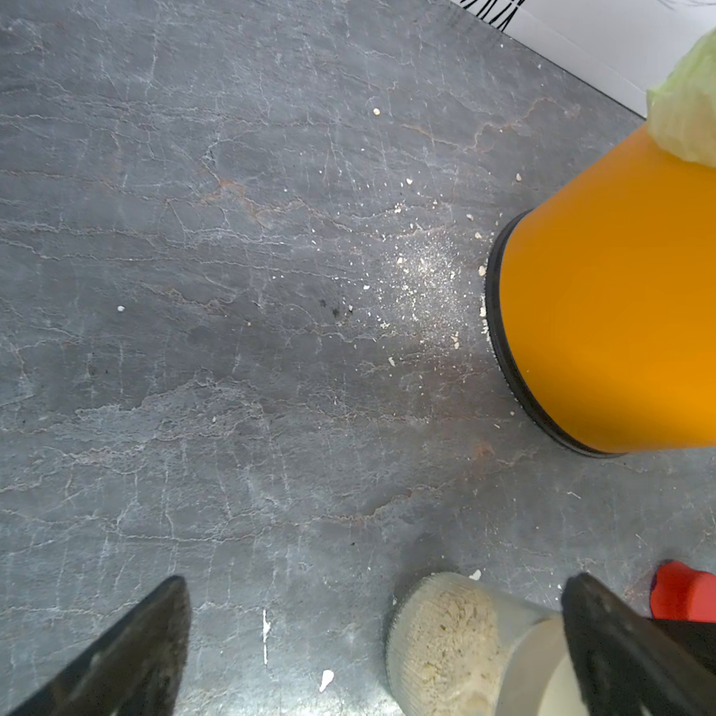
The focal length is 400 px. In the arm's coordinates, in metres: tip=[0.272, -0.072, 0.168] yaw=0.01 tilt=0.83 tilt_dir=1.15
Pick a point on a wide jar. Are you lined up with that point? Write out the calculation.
Wide jar: at (426, 619)
Where the gripper would land if lowered straight down: (263, 522)
Error right in the picture ~ 0.090 m
Error up in the picture ~ -0.050 m
Picture right, in the arm's axes = (cos(yaw), sin(yaw)) = (cos(0.01), sin(0.01)) = (1.000, 0.010)
Picture up, in the arm's axes = (-sin(yaw), cos(yaw)) = (-0.010, 1.000)
Move = error right * picture right + error up * picture up = 0.090 * (1.000, 0.010) + (-0.050) * (-0.010, 1.000) = (0.090, -0.049) m
Target = tip + move = (0.272, -0.072) + (0.090, -0.049) = (0.362, -0.121) m
Length of the move = sqrt(0.090**2 + (-0.049)**2) = 0.102 m
Lined up (within 0.02 m)? 0.102 >= 0.02, so no
